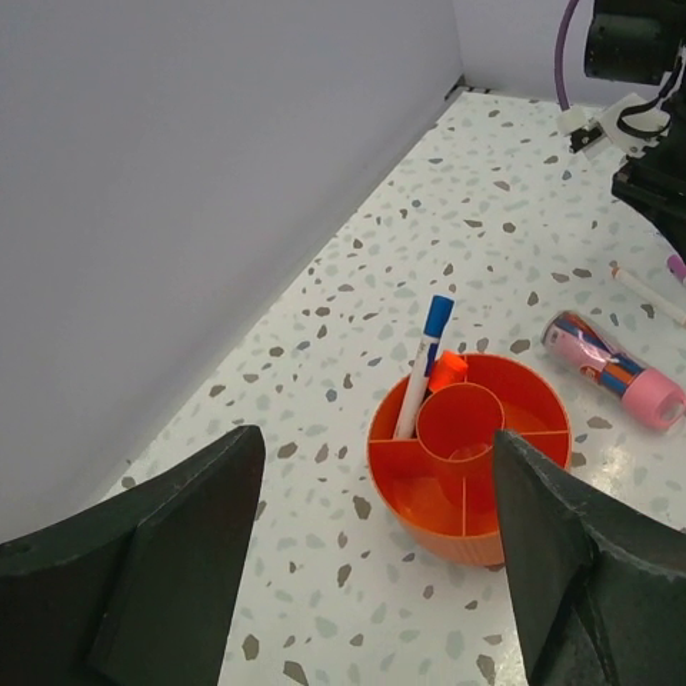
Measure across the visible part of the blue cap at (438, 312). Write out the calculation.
True size ~ 3.2 cm
Endpoints: (431, 336), (444, 297)
Apparent size = sqrt((444 - 431)**2 + (336 - 297)**2) = 41 px
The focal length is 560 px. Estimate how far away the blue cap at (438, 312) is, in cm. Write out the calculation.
Depth = focal length * true size / apparent size = 560 * 3.2 / 41 = 43.7 cm
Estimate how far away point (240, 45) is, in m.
0.571
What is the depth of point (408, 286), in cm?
64.1
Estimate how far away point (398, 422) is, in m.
0.447
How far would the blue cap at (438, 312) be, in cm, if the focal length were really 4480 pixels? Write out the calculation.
Depth = focal length * true size / apparent size = 4480 * 3.2 / 41 = 349.7 cm
